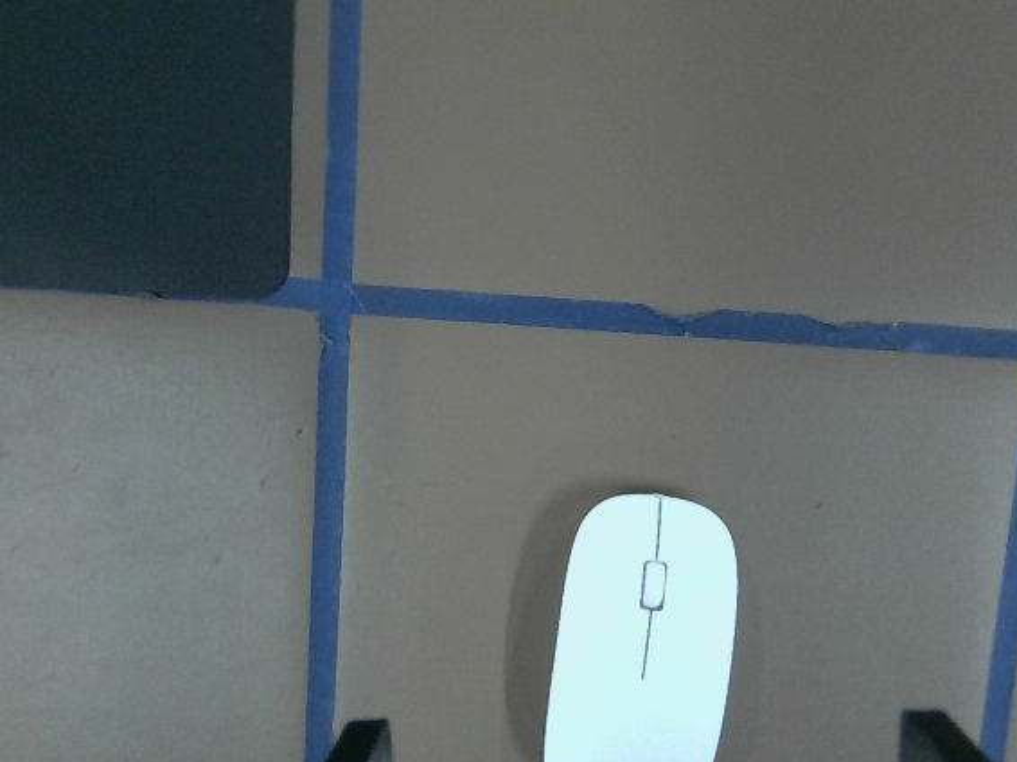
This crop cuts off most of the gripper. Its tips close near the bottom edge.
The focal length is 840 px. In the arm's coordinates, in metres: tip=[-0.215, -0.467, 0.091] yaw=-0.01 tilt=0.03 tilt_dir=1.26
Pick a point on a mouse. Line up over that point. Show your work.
Mouse: at (644, 638)
Going straight down, the gripper lands at: (614, 584)
Error right in the picture: about 0.009 m
Error up in the picture: about -0.019 m
Picture right, in the arm's axes = (cos(yaw), sin(yaw)) = (cos(-0.01), sin(-0.01)) = (1.000, -0.010)
Picture up, in the arm's axes = (-sin(yaw), cos(yaw)) = (0.010, 1.000)
Move = error right * picture right + error up * picture up = 0.009 * (1.000, -0.010) + (-0.019) * (0.010, 1.000) = (0.009, -0.019) m
Goal = tip + move = (-0.215, -0.467) + (0.009, -0.019) = (-0.206, -0.486) m
Length of the move = sqrt(0.009^2 + (-0.019)^2) = 0.021 m
Already lined up (within 0.02 m)? 0.021 >= 0.02, so no
